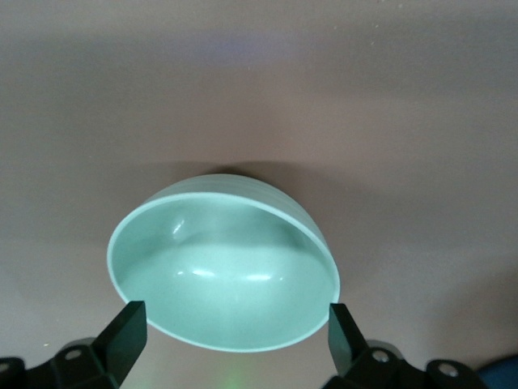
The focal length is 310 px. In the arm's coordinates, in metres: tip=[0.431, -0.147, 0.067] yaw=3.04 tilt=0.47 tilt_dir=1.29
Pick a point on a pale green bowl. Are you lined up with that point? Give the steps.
Pale green bowl: pixel (231, 267)
Going straight down, the gripper lands at: (252, 231)
Error right in the image ~ -0.016 m
Error up in the image ~ -0.032 m
Image right, in the arm's axes = (cos(yaw), sin(yaw)) = (cos(3.04), sin(3.04)) = (-0.995, 0.101)
Image up, in the arm's axes = (-sin(yaw), cos(yaw)) = (-0.101, -0.995)
Move = error right * image right + error up * image up = -0.016 * (-0.995, 0.101) + (-0.032) * (-0.101, -0.995) = (0.019, 0.030) m
Goal = tip + move = (0.431, -0.147) + (0.019, 0.030) = (0.450, -0.117) m
Length of the move = sqrt(0.019**2 + 0.030**2) = 0.036 m
Lined up (within 0.02 m)? 0.036 >= 0.02, so no
